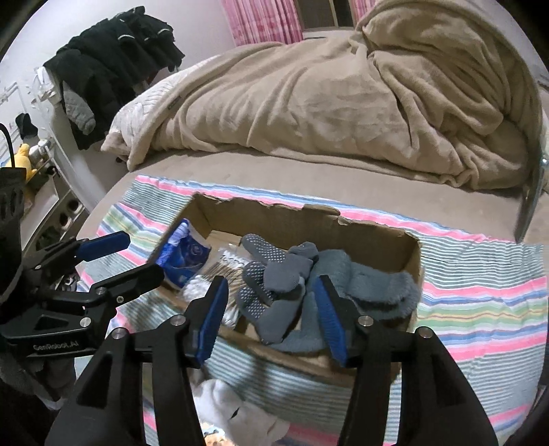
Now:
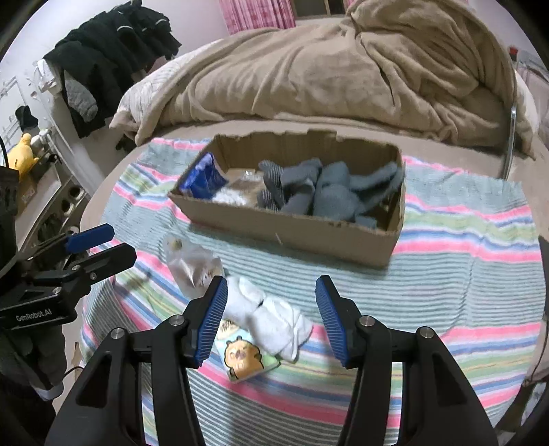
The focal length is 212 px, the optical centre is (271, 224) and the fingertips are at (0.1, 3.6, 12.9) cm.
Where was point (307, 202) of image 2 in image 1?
[294, 311]
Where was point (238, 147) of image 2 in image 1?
[221, 210]
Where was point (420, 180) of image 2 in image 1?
[436, 258]
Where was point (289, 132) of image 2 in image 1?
[279, 205]
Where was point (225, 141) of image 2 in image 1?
[205, 202]
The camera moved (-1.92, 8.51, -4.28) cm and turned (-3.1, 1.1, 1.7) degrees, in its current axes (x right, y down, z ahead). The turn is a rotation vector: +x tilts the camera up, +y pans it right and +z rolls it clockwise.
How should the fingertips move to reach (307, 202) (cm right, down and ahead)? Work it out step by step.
Same point in image 1: (294, 311)
Lens distortion: small
Without the rotation = (294, 311) rotated by (3.1, -1.1, -1.7) degrees = (292, 297)
Disparity in y = 297 - 202 = 95 px
Pixels from centre = 297 - 224 = 73 px
Depth = (focal length * move down - pixels from centre * move ahead) / disparity = (212 * 8.51 - 73 * (-4.28)) / 95 = (1804.12 - (-312.44)) / 95 = 2116.56 / 95 = 22.3 cm
Right of the camera = (x - centre x) * depth / focal length = (307 - 271) * 22.3 / 212 = 3.8 cm
Down from the camera = (y - centre y) * depth / focal length = (202 - 224) * 22.3 / 212 = -2.3 cm
Offset = (right, down, depth) - fingertips = (3.8, -2.3, 22.3) - (0.1, 3.6, 12.9) = (3.7, -5.9, 9.4) cm
Is that point where the fingertips would close? no
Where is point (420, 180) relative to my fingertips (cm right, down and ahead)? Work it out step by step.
Same point in image 1: (436, 258)
Lens distortion: too large to triangulate
Estimated depth ~ 24.2 cm
Right of the camera ~ 21.3 cm
Down from the camera ~ -6.3 cm
Offset = (right, down, depth) - fingertips = (21.3, -6.3, 24.2) - (0.1, 3.6, 12.9) = (21.2, -9.9, 11.3) cm
Is that point where the fingertips would close? no
